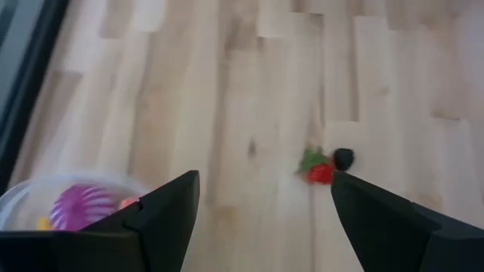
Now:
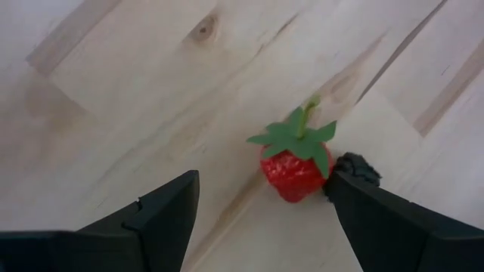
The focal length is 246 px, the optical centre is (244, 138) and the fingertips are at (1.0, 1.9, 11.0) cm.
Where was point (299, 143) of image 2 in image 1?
[314, 161]
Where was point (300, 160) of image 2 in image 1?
[319, 165]
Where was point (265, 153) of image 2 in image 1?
[306, 173]
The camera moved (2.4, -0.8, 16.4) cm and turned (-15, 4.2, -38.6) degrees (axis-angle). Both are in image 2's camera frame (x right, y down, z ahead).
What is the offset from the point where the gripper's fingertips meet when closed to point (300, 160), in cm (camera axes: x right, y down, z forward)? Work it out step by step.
Same point in image 1: (319, 165)
Lens distortion: small
With the camera's turn undone = (319, 165) rotated by (15, -4.2, 38.6) degrees = (288, 139)
Shift in y = 139 - 160 = -21 px
Pixels from centre = 139 - 138 = 1 px
Depth = (focal length · move down - pixels from centre · move ahead) / shift = (246 · (-0.8) - 1 · 16.4) / (-21) = (-196.8 - 16.4) / (-21) = -213.2 / (-21) = 10.2 cm
Right of the camera = (x - centre x) · depth / focal length = (300 - 244) · 10.2 / 246 = 2.3 cm
Down from the camera = (y - centre y) · depth / focal length = (160 - 138) · 10.2 / 246 = 0.9 cm
Offset = (right, down, depth) - fingertips = (2.3, 0.9, 10.2) - (1.0, 1.9, 11.0) = (1.3, -1.0, -0.8) cm
Between the fingers? maybe
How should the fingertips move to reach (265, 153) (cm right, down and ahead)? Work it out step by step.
Same point in image 1: (306, 173)
Lens distortion: small
With the camera's turn undone = (306, 173) rotated by (15, -4.2, 38.6) degrees = (274, 137)
Shift in y = 137 - 153 = -16 px
Pixels from centre = 137 - 138 = -1 px
Depth = (focal length · move down - pixels from centre · move ahead) / shift = (246 · (-0.8) - (-1) · 16.4) / (-16) = (-196.8 - (-16.4)) / (-16) = -180.4 / (-16) = 11.3 cm
Right of the camera = (x - centre x) · depth / focal length = (265 - 244) · 11.3 / 246 = 1.0 cm
Down from the camera = (y - centre y) · depth / focal length = (153 - 138) · 11.3 / 246 = 0.7 cm
Offset = (right, down, depth) - fingertips = (1.0, 0.7, 11.3) - (1.0, 1.9, 11.0) = (0.0, -1.2, 0.3) cm
Between the fingers? maybe
